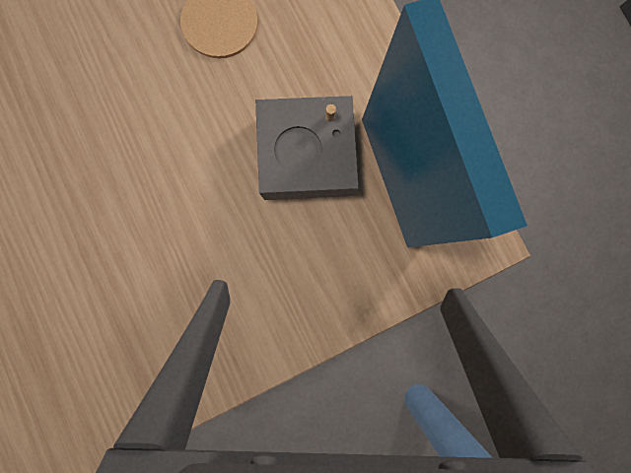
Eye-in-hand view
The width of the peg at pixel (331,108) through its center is 9 mm.
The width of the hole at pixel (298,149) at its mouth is 47 mm.
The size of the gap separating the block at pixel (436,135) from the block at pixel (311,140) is 15 mm.
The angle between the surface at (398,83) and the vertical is 0 degrees.
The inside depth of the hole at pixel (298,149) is 4 mm.
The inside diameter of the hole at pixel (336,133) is 8 mm.
